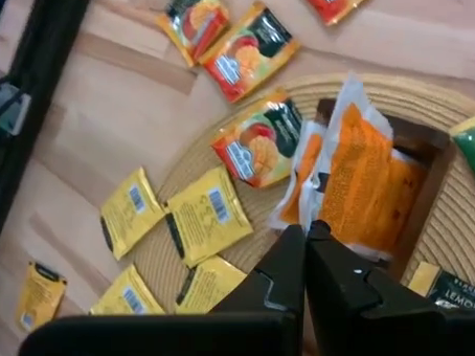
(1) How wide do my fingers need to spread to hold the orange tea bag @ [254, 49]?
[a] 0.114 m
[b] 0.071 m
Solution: b
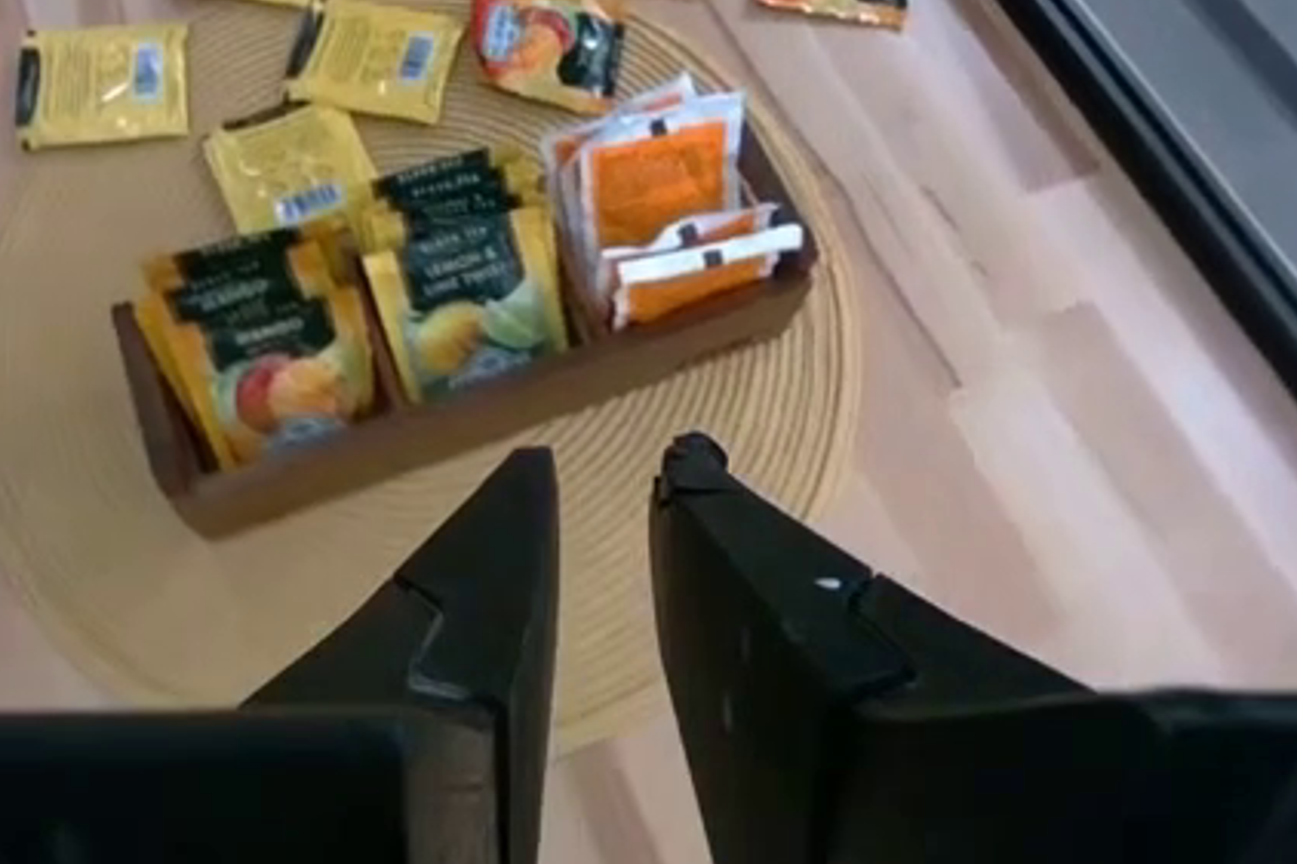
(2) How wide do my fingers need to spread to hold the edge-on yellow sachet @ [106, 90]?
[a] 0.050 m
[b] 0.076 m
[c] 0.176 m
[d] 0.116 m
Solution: b
